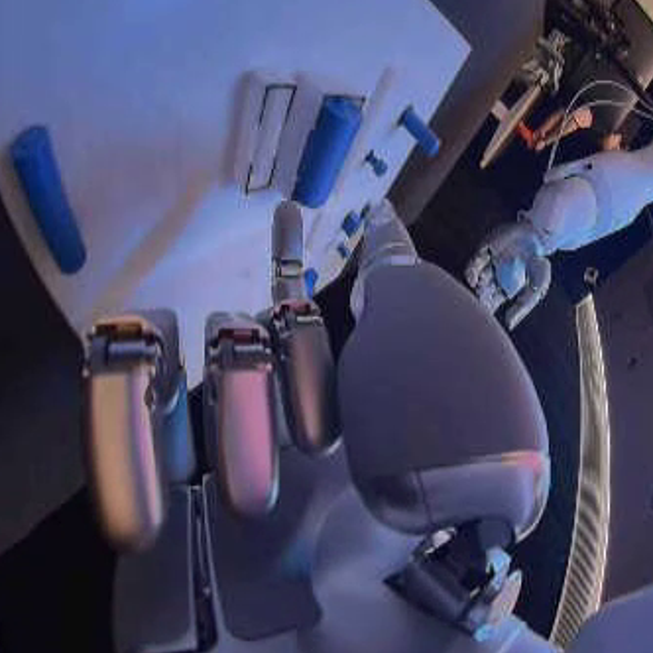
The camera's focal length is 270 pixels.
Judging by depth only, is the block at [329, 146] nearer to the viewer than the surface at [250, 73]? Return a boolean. false
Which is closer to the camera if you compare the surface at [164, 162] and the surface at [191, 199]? surface at [164, 162]
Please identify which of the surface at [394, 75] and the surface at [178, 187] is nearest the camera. surface at [178, 187]
